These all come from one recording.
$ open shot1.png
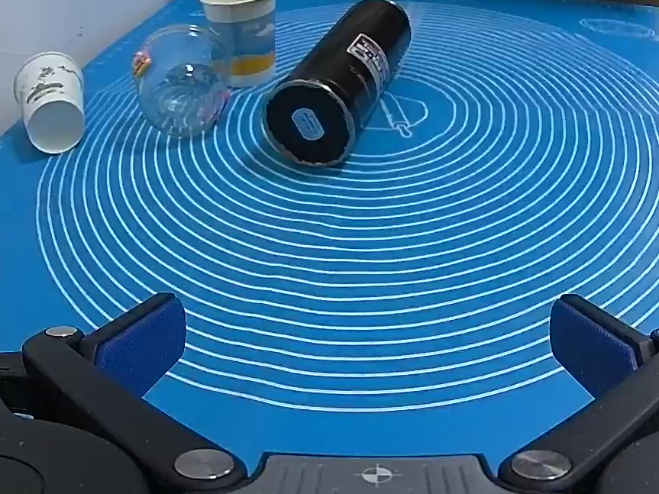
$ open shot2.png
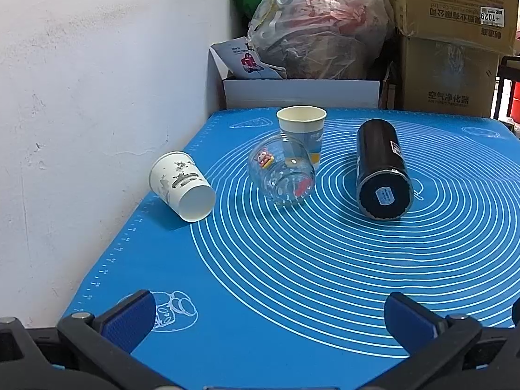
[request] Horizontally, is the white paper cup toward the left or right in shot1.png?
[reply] Left
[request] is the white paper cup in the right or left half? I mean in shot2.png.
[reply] Left
